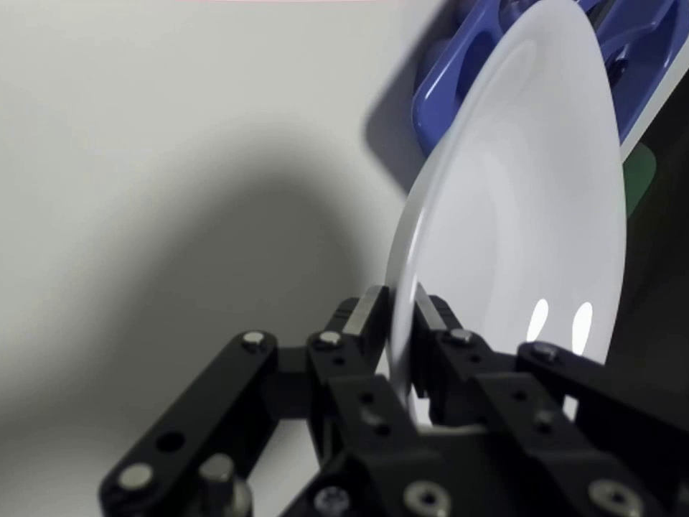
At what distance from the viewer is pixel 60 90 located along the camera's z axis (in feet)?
0.740

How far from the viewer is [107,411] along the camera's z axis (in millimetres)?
294

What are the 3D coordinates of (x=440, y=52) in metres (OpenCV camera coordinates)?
(0.069, -0.151, 0.367)

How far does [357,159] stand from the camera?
364 mm

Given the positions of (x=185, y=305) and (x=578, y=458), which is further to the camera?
(x=185, y=305)

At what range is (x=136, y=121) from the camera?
25.3 cm

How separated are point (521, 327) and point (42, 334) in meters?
0.254

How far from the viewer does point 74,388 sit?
27.5cm

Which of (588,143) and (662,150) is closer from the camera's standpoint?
(588,143)

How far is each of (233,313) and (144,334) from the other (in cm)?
6.2

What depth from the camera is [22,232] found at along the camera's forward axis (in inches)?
9.14

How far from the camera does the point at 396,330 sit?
0.152 m

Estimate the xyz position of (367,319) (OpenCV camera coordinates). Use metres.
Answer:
(0.006, 0.018, 0.144)

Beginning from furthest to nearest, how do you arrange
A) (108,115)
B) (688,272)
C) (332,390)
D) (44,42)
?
(688,272) > (108,115) > (44,42) > (332,390)

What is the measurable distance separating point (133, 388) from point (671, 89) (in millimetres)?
745

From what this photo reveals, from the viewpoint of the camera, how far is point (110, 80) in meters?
0.239

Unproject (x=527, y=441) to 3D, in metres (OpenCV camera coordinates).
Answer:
(0.030, 0.031, 0.086)

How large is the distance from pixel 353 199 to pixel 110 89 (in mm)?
189

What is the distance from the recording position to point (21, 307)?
24.3cm

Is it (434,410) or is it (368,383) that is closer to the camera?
(368,383)

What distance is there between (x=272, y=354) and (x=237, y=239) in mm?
206

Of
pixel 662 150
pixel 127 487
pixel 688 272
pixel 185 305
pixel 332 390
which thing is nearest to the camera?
pixel 127 487
